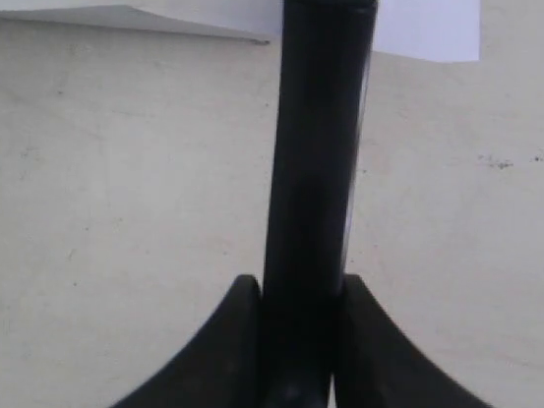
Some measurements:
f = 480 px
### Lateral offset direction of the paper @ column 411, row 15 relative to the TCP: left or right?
right

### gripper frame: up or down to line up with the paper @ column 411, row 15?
up

